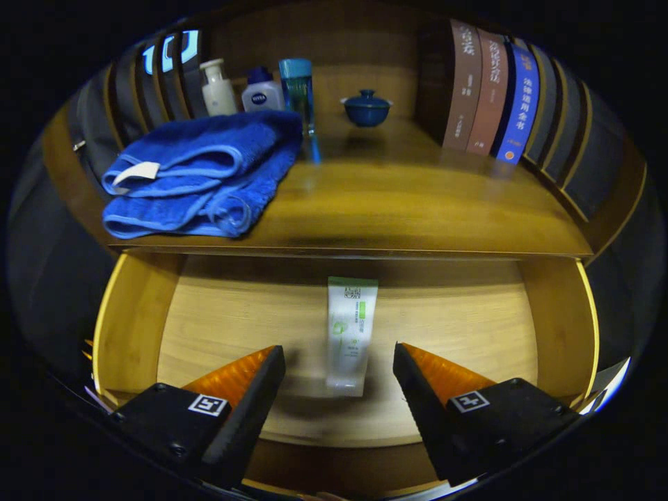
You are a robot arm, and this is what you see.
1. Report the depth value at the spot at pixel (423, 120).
approx. 29.6 cm
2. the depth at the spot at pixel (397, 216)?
approx. 15.8 cm
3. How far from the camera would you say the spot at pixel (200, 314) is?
approx. 23.8 cm
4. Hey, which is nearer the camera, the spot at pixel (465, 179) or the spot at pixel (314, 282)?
the spot at pixel (465, 179)
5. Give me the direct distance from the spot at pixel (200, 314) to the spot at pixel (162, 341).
approx. 8.1 cm
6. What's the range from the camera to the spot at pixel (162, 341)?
approx. 21.3 cm
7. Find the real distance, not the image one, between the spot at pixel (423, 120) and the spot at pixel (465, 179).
approx. 19.8 cm
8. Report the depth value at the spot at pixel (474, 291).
approx. 24.1 cm
